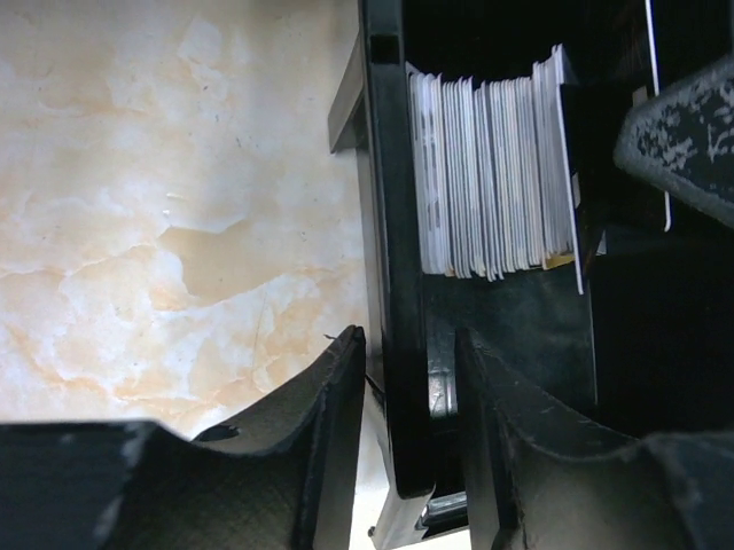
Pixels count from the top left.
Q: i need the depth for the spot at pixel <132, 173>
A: 180 millimetres
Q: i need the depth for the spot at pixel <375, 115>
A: 115 millimetres
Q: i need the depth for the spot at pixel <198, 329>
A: 184 millimetres
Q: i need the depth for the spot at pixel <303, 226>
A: 191 millimetres
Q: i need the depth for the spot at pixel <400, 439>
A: 117 millimetres
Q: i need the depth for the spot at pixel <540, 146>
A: 127 millimetres
